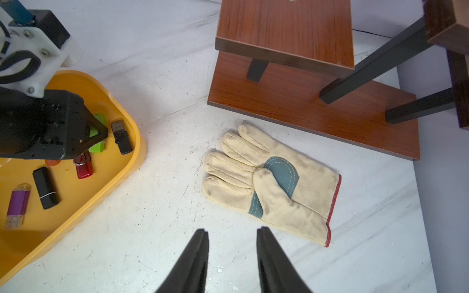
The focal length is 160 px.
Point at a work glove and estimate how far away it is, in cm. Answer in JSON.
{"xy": [285, 192], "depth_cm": 29.7}
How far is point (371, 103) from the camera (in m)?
0.358
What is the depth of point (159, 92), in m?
0.305
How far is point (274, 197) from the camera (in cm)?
27.9
